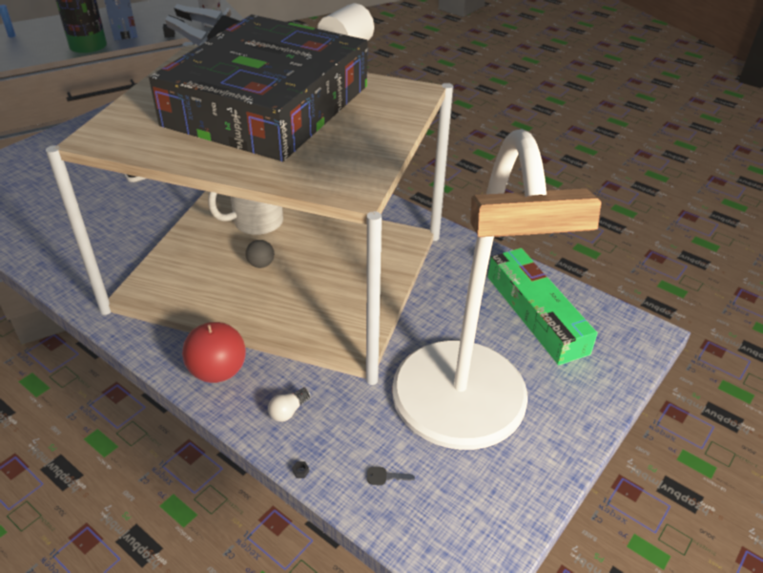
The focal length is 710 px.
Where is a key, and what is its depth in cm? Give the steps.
Location: (383, 476)
Edges: (367, 475), (414, 475)
Apparent span = 414 − 367 = 47 px
Actual span ≈ 5.0 cm
Distance = focal length × actual span / apparent span = 710 × 5.0 / 47 = 75.5 cm
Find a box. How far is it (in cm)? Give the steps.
Location: (260, 85)
Edges: (165, 66), (346, 105)
Apparent span = √((346 − 165)² + (105 − 66)²) = 185 px
Actual span ≈ 21.0 cm
Distance = focal length × actual span / apparent span = 710 × 21.0 / 185 = 80.6 cm
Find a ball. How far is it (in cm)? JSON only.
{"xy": [259, 253], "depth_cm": 97.3}
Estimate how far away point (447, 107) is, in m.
0.928
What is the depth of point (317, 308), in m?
0.941
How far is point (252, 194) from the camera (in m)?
0.736
